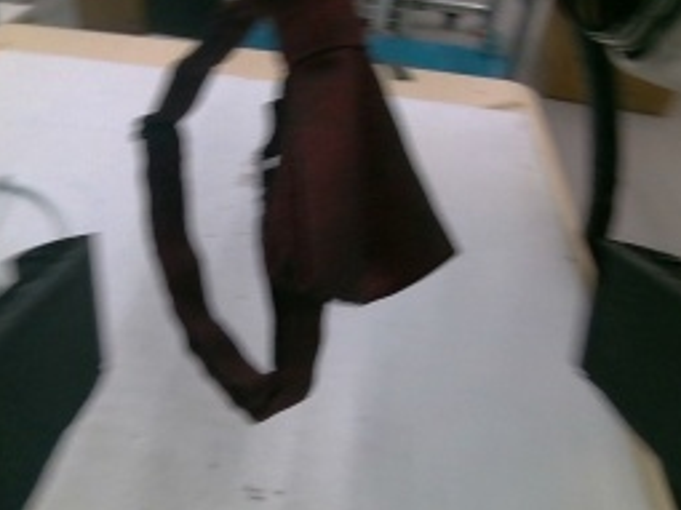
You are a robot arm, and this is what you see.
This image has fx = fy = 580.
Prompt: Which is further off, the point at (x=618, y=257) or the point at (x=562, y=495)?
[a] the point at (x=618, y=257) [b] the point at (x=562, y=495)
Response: [b]

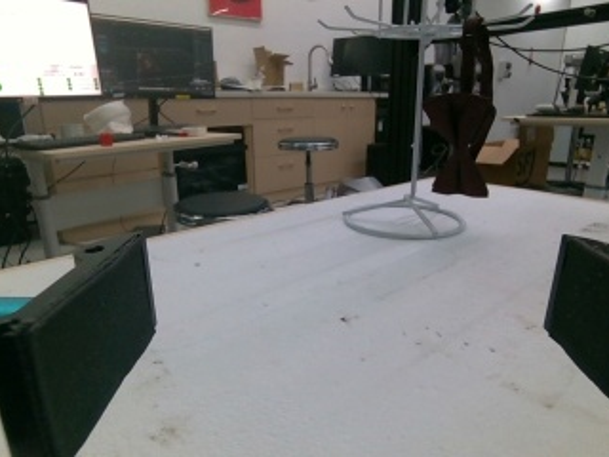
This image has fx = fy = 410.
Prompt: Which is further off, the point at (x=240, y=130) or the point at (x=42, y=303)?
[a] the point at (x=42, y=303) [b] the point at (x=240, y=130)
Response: [b]

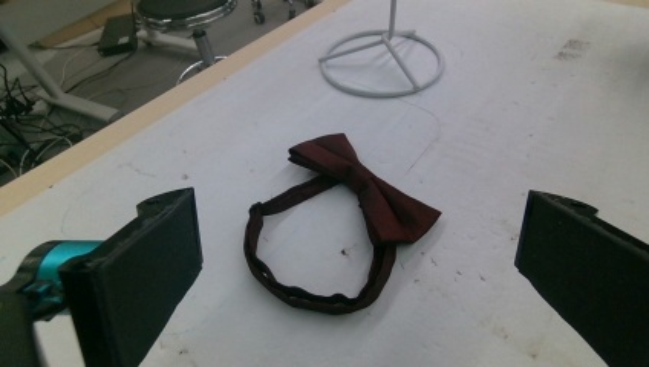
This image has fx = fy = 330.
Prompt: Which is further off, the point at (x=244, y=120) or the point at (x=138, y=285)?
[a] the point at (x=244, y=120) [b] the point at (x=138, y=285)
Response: [a]

